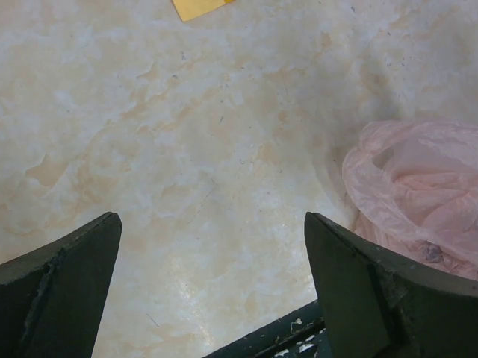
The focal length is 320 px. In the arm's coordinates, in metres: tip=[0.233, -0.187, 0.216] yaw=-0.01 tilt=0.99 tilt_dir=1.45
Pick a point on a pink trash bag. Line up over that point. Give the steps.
Pink trash bag: pixel (438, 197)
Going straight down, the gripper lands at: (179, 217)
Gap right in the image ≈ 0.287 m
Gap up in the image ≈ 0.023 m
Image right, in the arm's axes = (cos(yaw), sin(yaw)) = (cos(-0.01), sin(-0.01)) = (1.000, -0.010)
Image up, in the arm's axes = (-sin(yaw), cos(yaw)) = (0.010, 1.000)
Move = gap right × image right + gap up × image up = 0.287 × (1.000, -0.010) + 0.023 × (0.010, 1.000) = (0.287, 0.020) m
Goal = tip + move = (0.233, -0.187) + (0.287, 0.020) = (0.520, -0.167) m
Length of the move = √(0.287² + 0.020²) = 0.288 m
Lined up already (within 0.02 m)? 0.288 ≥ 0.02, so no
